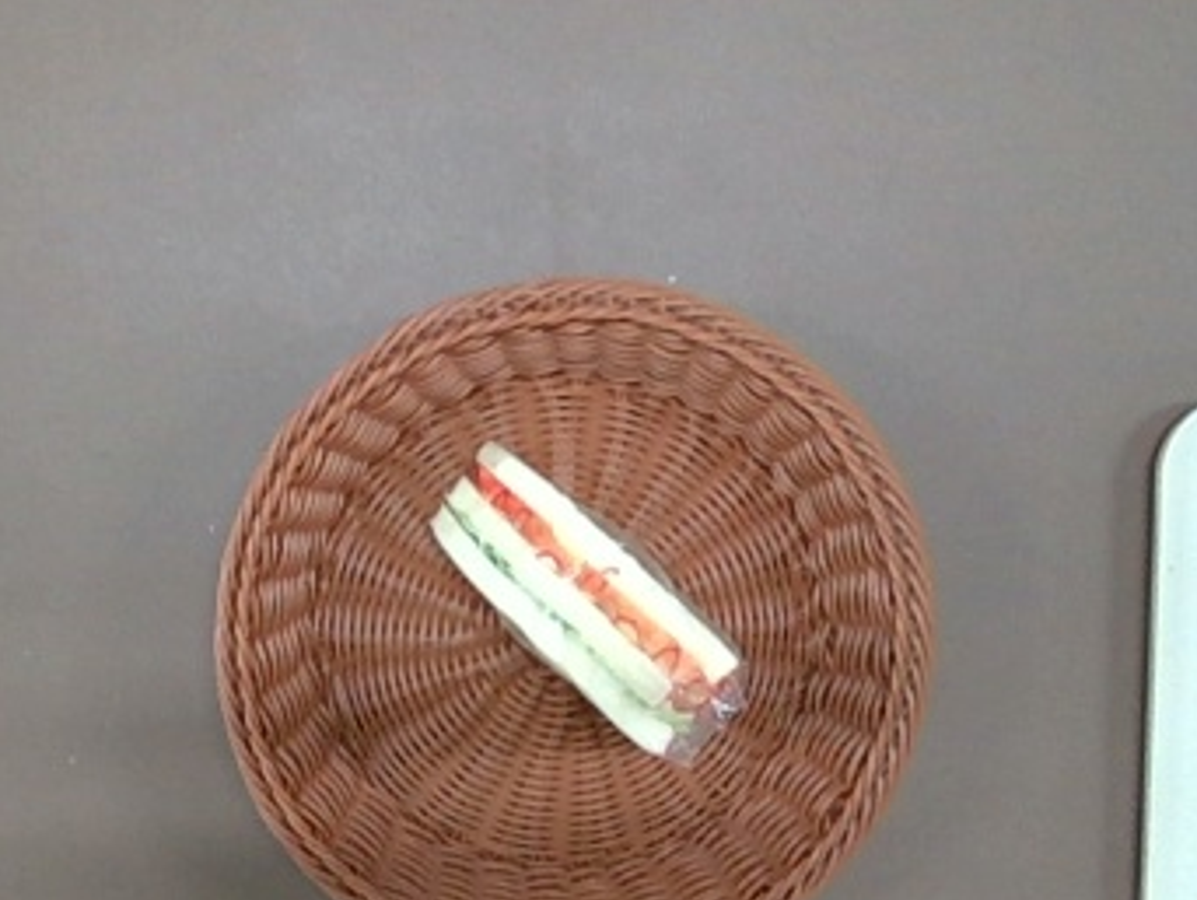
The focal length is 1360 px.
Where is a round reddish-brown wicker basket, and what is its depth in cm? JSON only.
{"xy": [428, 768], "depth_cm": 60.7}
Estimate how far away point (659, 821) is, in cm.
61.0
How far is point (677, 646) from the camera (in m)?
0.49
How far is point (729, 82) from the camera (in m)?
0.58
